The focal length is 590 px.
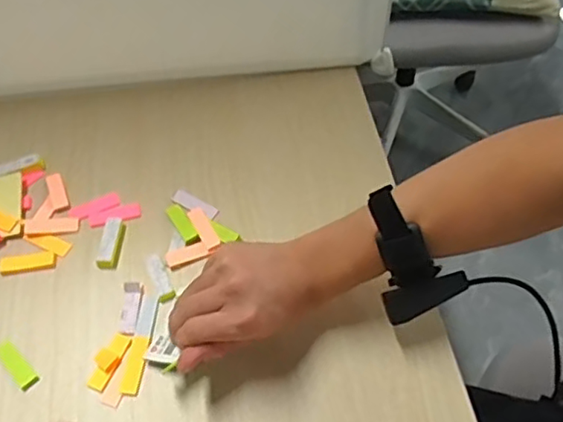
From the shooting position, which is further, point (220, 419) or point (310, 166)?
point (310, 166)

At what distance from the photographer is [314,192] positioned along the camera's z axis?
0.61m

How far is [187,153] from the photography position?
0.65 meters

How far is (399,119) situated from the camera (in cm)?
156.4

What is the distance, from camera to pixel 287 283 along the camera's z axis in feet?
1.56

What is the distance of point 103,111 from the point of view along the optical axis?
691 mm

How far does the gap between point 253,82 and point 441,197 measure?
32.7 cm

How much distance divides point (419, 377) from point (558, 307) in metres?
0.97

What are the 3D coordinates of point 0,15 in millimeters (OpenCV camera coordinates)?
(-310, -216, 661)

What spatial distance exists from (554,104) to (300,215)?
50.58 inches

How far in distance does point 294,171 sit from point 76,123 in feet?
0.85

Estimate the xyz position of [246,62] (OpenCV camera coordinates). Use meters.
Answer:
(-0.042, -0.180, 0.719)

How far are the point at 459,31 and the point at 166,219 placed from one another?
78.1cm

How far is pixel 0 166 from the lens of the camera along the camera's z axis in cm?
62.5

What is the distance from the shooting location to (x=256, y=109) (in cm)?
68.8

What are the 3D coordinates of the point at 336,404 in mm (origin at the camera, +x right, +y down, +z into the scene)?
(46, 160, 491)

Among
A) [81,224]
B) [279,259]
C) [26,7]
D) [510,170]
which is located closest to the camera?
[510,170]

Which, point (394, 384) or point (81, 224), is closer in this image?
point (394, 384)

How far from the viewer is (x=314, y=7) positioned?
678 millimetres

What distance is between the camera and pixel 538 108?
162.4 cm

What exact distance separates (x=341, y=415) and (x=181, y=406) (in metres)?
0.13

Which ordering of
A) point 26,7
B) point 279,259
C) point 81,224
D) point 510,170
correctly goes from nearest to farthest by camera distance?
point 510,170, point 279,259, point 81,224, point 26,7

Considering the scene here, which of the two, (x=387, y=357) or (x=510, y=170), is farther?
(x=387, y=357)
